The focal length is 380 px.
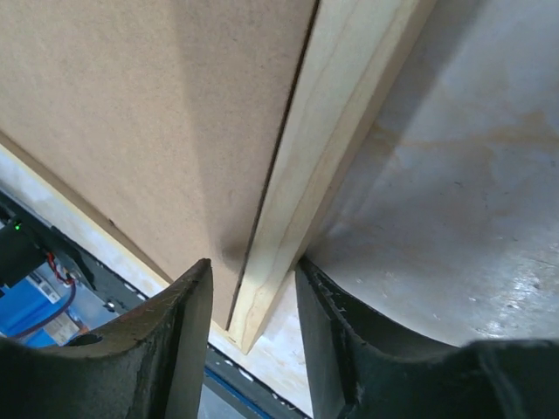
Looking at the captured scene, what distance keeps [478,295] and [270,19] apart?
8.7 centimetres

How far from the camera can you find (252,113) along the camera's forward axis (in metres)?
0.108

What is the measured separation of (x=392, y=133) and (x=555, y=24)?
0.113 ft

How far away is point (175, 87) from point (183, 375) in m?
0.087

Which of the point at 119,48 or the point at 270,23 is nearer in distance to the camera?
the point at 270,23

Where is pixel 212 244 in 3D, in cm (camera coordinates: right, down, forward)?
(-3.2, 1.7, 18.1)

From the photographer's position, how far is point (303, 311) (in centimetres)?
12.6

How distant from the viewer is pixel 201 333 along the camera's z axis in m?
0.113

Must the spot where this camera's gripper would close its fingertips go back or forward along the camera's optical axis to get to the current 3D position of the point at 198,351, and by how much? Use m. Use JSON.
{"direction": "back", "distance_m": 0.041}

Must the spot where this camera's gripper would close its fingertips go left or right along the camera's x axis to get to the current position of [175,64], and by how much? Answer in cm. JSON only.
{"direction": "left", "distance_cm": 2.3}

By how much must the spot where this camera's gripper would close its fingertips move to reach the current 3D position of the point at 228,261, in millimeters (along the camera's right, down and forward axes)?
(-15, 3, 31)

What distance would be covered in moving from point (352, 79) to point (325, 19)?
0.042 feet

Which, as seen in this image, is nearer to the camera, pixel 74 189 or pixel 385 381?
pixel 385 381

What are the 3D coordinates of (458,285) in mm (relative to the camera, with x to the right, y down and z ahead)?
(48, 20, 103)

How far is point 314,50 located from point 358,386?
2.55 inches

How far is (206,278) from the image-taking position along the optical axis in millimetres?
127

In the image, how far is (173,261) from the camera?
23.3cm

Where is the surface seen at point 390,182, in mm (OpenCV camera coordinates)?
(28, -7, 95)

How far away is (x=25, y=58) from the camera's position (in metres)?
0.182

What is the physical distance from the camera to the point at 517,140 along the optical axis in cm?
7.0

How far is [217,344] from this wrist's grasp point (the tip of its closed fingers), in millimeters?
179

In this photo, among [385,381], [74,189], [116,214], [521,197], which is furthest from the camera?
[74,189]

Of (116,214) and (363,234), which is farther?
(116,214)

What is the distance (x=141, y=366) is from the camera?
0.188 ft

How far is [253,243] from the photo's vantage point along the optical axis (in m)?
0.148

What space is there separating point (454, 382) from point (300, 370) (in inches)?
8.02

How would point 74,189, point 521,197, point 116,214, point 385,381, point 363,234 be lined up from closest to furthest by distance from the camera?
point 385,381 → point 521,197 → point 363,234 → point 116,214 → point 74,189
